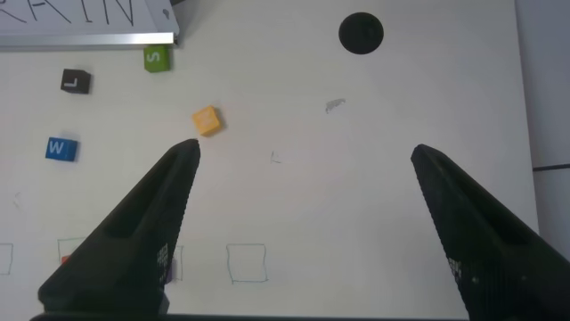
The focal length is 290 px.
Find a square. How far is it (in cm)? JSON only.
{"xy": [246, 254], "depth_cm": 37.1}
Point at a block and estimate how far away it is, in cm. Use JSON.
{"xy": [62, 147], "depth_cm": 38.3}
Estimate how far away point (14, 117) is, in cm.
40.8
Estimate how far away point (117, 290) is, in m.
0.068
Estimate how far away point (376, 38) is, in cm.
38.2
